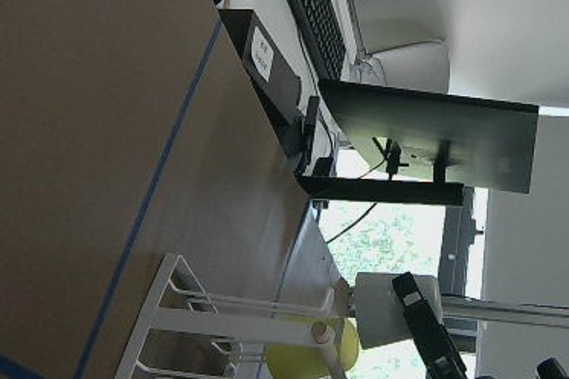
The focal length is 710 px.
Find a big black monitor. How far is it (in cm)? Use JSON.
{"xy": [453, 141], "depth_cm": 112.8}
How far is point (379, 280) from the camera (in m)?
0.71
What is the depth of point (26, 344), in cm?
49.3
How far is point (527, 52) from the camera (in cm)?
265.2
